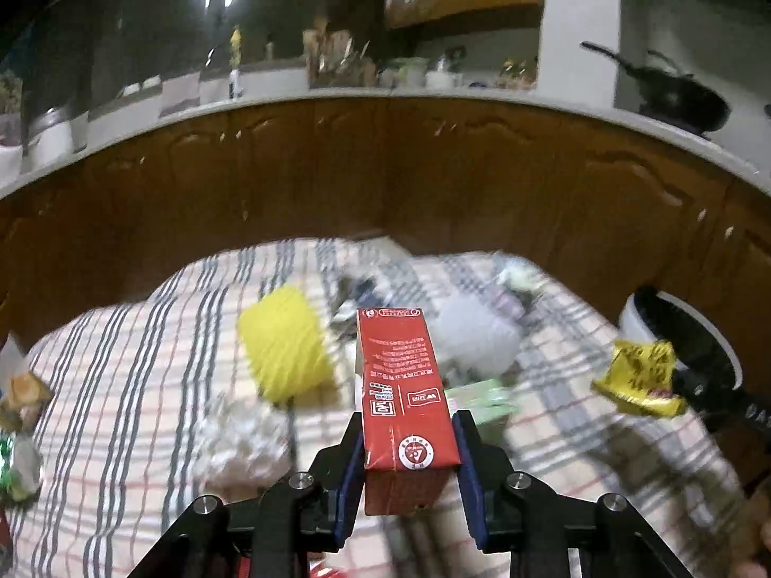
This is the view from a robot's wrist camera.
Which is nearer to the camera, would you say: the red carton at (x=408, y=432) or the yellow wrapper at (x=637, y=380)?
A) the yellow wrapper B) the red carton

B

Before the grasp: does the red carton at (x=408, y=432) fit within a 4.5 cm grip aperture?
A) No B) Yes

B

